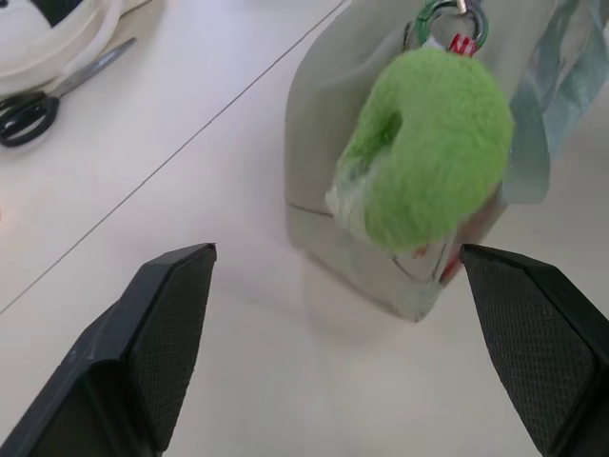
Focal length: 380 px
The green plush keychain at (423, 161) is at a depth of 2.9 inches.
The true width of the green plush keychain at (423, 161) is 1.4 inches.
